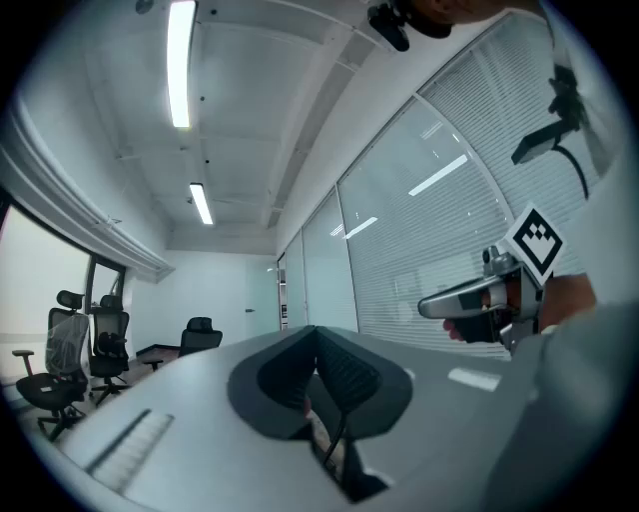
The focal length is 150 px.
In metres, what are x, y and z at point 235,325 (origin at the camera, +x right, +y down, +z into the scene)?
(-1.908, 1.690, 3.103)

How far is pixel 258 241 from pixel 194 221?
5.997 feet

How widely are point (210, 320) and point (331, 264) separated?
1454mm

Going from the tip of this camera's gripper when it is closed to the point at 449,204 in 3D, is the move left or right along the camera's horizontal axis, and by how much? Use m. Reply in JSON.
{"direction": "right", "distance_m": 0.638}

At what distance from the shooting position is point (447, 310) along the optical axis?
0.13m

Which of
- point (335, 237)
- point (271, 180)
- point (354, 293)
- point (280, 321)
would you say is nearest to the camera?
point (354, 293)

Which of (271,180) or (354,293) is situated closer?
(354,293)

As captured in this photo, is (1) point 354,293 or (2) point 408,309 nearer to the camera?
(2) point 408,309

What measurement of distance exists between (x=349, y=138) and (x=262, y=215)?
3.03 m

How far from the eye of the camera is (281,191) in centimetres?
310.8

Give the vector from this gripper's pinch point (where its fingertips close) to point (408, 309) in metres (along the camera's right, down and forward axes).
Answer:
(0.515, 0.262, 0.636)

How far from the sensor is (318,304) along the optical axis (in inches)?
69.39

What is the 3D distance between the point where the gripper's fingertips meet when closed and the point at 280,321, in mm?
3955

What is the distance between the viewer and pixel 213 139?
1666 mm

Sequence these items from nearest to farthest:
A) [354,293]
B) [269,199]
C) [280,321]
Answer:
[354,293]
[269,199]
[280,321]

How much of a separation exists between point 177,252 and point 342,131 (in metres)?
4.34

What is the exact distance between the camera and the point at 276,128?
1.79 metres

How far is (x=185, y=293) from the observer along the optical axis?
111.24 inches

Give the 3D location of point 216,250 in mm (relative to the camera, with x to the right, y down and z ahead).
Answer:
(-2570, -84, 3459)

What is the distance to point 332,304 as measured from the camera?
1466 mm

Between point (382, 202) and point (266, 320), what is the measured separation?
142.16 inches

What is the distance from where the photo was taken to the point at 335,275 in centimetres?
144.0

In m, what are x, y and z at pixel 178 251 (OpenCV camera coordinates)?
(-3.486, -0.057, 3.020)

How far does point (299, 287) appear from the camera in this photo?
2.38 metres

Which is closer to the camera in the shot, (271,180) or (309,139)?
(309,139)

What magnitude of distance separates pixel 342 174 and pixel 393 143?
0.61 m

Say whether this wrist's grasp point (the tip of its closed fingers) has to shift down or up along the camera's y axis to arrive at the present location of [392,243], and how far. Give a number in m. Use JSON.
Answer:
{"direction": "up", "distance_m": 0.118}
